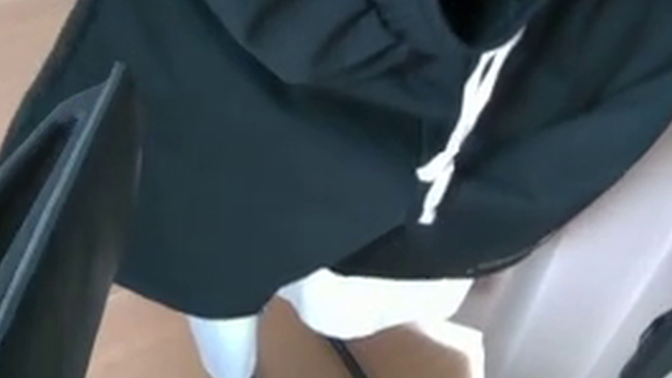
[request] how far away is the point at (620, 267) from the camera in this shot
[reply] 1.04 m.
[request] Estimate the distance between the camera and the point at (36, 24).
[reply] 1.88 m.
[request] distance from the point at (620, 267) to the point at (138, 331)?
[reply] 0.83 m.
